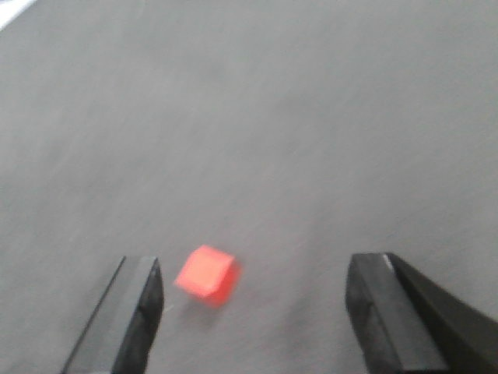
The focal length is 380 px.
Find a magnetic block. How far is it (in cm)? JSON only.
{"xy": [208, 276], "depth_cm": 33.7}
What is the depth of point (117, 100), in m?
0.569
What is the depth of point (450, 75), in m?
0.465
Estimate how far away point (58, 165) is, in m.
0.511
